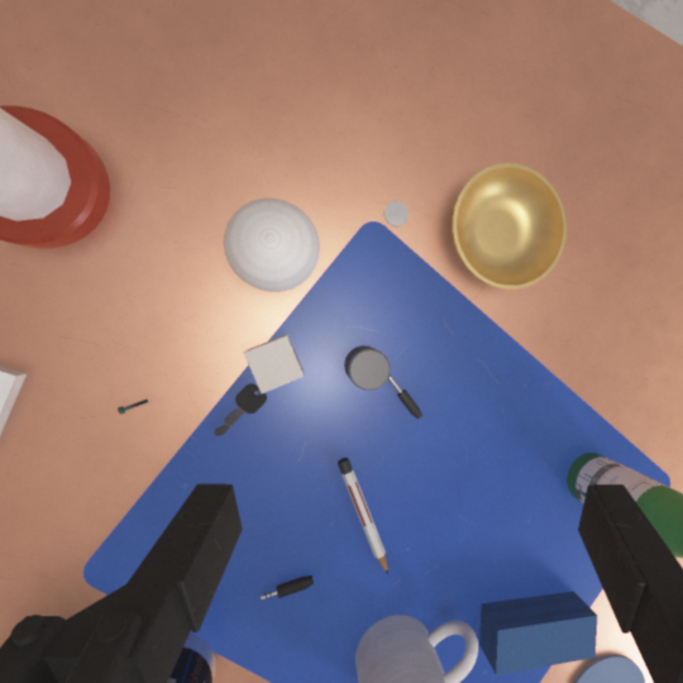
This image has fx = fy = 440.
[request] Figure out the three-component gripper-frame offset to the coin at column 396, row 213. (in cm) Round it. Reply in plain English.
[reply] The fingertips will meet the coin at column 396, row 213 after a gripper-frame move of 1 cm to the left, 3 cm up and 29 cm forward.
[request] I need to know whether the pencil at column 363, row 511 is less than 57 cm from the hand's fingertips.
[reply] yes
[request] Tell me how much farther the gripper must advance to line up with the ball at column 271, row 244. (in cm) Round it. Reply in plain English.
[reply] Along the gripper's pointing direction, the ball at column 271, row 244 lies ahead of the fingertips by 20 cm.
